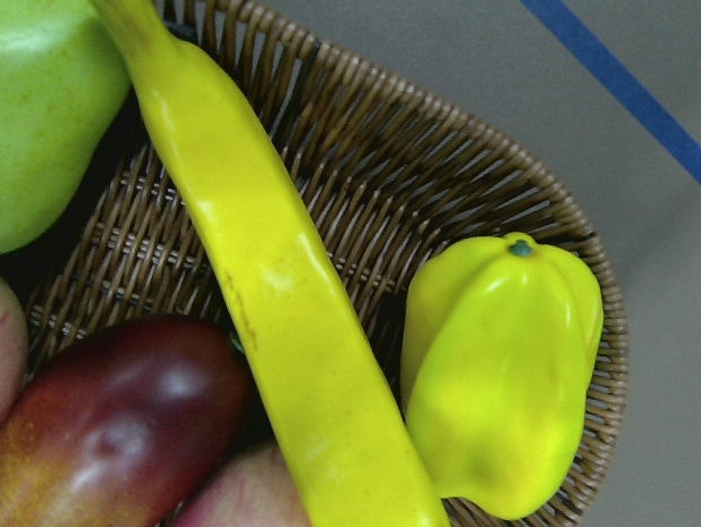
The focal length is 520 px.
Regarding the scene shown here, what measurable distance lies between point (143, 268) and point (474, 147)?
0.129 meters

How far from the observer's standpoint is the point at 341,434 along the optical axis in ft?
0.476

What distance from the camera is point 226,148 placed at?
0.471 feet

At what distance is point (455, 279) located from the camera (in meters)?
0.159

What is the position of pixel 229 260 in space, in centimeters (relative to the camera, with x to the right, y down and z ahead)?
(-3.3, -0.1, 14.3)

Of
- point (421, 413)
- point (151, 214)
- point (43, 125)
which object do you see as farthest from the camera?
point (151, 214)

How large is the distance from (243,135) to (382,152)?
0.177 feet

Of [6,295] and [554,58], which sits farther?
[554,58]

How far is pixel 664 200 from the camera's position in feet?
0.712

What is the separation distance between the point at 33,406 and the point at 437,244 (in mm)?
147

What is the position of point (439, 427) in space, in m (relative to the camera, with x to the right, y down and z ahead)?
(0.027, 0.049, 0.156)

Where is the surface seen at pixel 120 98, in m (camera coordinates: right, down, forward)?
(-0.066, -0.047, 0.150)

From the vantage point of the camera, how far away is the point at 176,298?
0.204 metres

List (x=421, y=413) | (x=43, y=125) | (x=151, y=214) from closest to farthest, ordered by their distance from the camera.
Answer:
(x=43, y=125) < (x=421, y=413) < (x=151, y=214)

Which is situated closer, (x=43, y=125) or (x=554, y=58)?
(x=43, y=125)

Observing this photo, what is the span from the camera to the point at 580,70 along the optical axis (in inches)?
7.90

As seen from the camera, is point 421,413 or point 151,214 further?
point 151,214

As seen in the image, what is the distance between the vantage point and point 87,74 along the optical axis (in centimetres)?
13.7

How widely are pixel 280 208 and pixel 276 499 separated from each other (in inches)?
3.46

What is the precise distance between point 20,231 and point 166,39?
2.68 inches

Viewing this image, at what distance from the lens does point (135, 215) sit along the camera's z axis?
7.68 inches

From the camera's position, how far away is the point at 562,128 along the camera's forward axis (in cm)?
20.6

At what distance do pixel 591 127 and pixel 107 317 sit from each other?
204 millimetres
